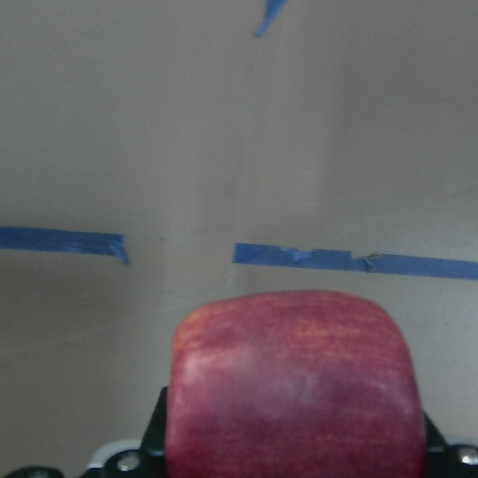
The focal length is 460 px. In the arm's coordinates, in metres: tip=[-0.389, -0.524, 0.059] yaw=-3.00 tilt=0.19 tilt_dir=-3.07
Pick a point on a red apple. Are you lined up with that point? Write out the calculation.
Red apple: at (294, 385)
Spot straight below the gripper: (246, 339)
Offset right in the picture ≈ -0.004 m
Offset up in the picture ≈ 0.021 m (as if seen from straight overhead; perspective puts the point's pixel below the landing spot)
Picture right, in the arm's axes = (cos(yaw), sin(yaw)) = (cos(-3.00), sin(-3.00)) = (-0.990, -0.141)
Picture up, in the arm's axes = (-sin(yaw), cos(yaw)) = (0.141, -0.990)
Move = offset right × picture right + offset up × picture up = -0.004 × (-0.990, -0.141) + 0.021 × (0.141, -0.990) = (0.007, -0.020) m
New position = tip + move = (-0.389, -0.524) + (0.007, -0.020) = (-0.382, -0.544) m
Length of the move = √(0.007² + (-0.020)²) = 0.021 m
Lined up (within 0.02 m)? 0.021 ≥ 0.02, so no
